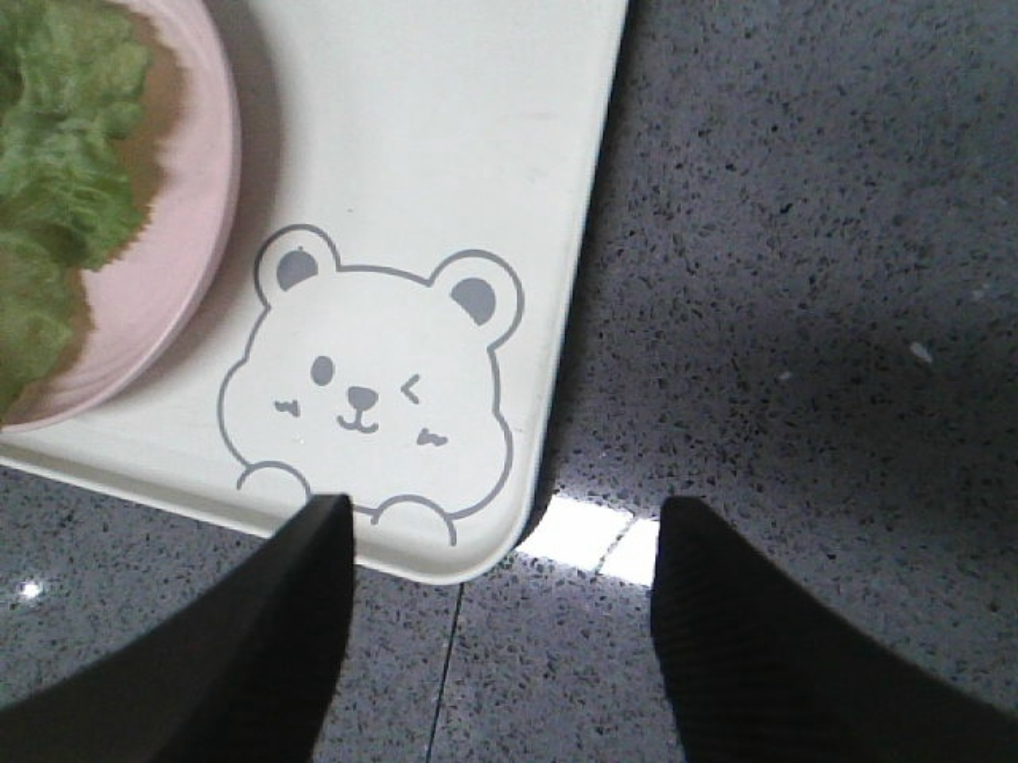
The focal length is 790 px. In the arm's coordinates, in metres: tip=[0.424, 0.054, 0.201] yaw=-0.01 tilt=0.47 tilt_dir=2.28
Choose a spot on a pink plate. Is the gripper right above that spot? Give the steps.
Pink plate: at (143, 298)
Going straight down, the gripper lands at: (640, 444)
Gap right in the image ≈ -0.191 m
Gap up in the image ≈ 0.047 m
Image right, in the arm's axes = (cos(yaw), sin(yaw)) = (cos(-0.01), sin(-0.01)) = (1.000, -0.010)
Image up, in the arm's axes = (-sin(yaw), cos(yaw)) = (0.010, 1.000)
Move = gap right × image right + gap up × image up = -0.191 × (1.000, -0.010) + 0.047 × (0.010, 1.000) = (-0.191, 0.049) m
Target = tip + move = (0.424, 0.054) + (-0.191, 0.049) = (0.233, 0.103) m
Distance to move = √((-0.191)² + 0.049²) = 0.197 m
Lined up (within 0.02 m)? 0.197 ≥ 0.02, so no
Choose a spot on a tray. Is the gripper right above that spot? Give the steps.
Tray: at (366, 353)
Going straight down, the gripper lands at: (640, 444)
Gap right in the image ≈ -0.097 m
Gap up in the image ≈ 0.027 m
Image right, in the arm's axes = (cos(yaw), sin(yaw)) = (cos(-0.01), sin(-0.01)) = (1.000, -0.010)
Image up, in the arm's axes = (-sin(yaw), cos(yaw)) = (0.010, 1.000)
Move = gap right × image right + gap up × image up = -0.097 × (1.000, -0.010) + 0.027 × (0.010, 1.000) = (-0.097, 0.028) m
Target = tip + move = (0.424, 0.054) + (-0.097, 0.028) = (0.327, 0.082) m
Distance to move = √((-0.097)² + 0.028²) = 0.101 m
Lined up (within 0.02 m)? 0.101 ≥ 0.02, so no
